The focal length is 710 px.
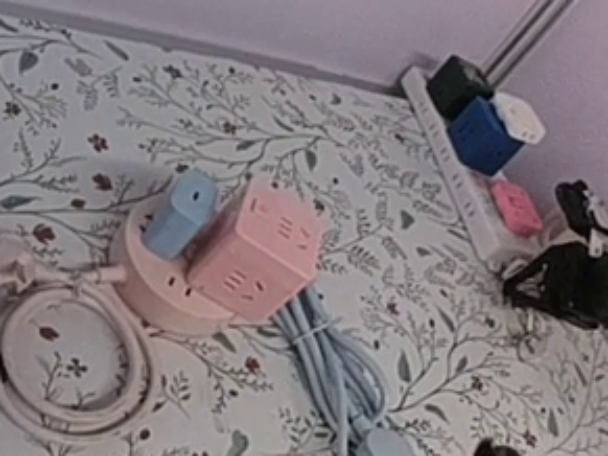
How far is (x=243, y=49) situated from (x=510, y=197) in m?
0.34

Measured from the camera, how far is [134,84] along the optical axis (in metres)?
0.59

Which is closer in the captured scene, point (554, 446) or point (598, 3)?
point (554, 446)

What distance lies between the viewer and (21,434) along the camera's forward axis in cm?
35.1

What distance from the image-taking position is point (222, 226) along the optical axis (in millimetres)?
441

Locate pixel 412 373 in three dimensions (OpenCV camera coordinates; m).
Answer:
(0.090, 0.119, 0.576)

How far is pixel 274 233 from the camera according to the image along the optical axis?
438mm

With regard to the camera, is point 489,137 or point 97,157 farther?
point 489,137

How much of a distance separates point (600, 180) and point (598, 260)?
0.965 feet

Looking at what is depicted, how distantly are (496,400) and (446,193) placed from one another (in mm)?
268

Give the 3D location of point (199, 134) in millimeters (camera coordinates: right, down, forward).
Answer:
(-89, -80, 603)

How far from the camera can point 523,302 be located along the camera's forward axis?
2.283 ft

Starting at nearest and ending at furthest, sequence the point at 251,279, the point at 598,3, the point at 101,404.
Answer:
the point at 101,404 → the point at 251,279 → the point at 598,3

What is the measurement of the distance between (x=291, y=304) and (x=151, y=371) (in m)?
0.12

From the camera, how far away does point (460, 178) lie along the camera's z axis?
0.81 metres

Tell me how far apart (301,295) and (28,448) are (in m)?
0.24

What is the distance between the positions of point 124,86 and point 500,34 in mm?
580

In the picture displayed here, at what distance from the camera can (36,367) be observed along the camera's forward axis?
1.252 feet

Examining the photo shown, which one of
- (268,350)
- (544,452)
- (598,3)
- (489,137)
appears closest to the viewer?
(268,350)

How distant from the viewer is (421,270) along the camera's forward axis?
0.68 m

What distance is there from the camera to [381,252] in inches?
25.82

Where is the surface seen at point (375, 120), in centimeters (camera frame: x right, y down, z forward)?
(8.3, -12.2, 81.4)

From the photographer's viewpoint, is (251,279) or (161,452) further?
(251,279)
